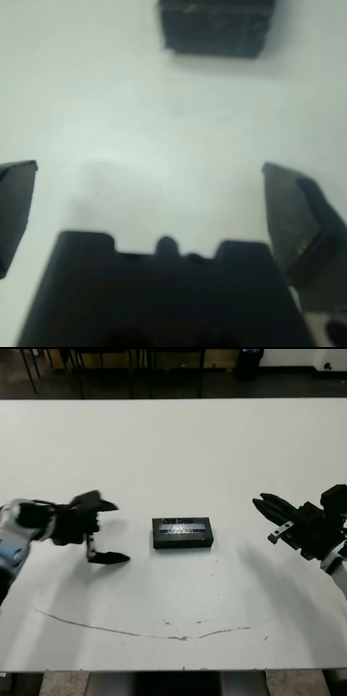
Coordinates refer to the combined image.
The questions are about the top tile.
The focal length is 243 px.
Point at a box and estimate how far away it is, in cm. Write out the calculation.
Pixel: (216, 21)
Opposite edges: (160, 25), (269, 25)
Span in pixels = 269 − 160 = 109 px
Actual span ≈ 5.5 cm
Distance from the camera = focal length × actual span ÷ span in pixels = 243 × 5.5 ÷ 109 = 12.3 cm
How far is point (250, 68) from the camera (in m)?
0.132
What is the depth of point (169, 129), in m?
0.133
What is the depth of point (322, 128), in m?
0.116
